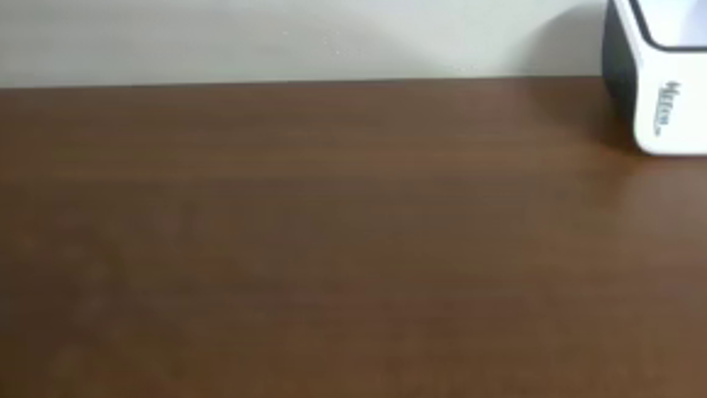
the surface at [215, 211] range from camera	46.8 cm.
the surface at [498, 372] range from camera	35.0 cm.
the surface at [74, 264] range from camera	42.5 cm.
the surface at [362, 228] range from camera	45.1 cm.
the surface at [210, 213] range from camera	46.6 cm.
the surface at [683, 333] range from camera	37.0 cm.
